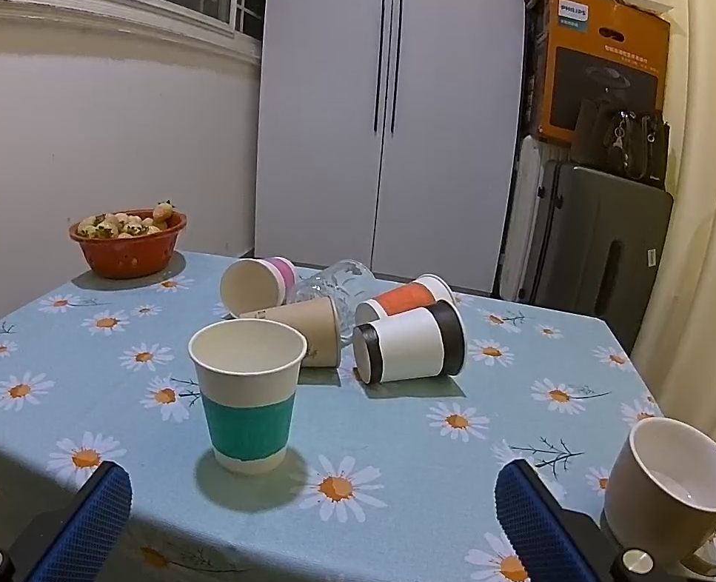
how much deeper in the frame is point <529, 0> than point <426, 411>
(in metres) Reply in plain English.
Depth difference is 0.971 m.
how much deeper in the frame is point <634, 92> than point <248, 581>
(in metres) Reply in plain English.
Depth difference is 0.943 m.
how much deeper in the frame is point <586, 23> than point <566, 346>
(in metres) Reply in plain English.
Depth difference is 0.592 m.
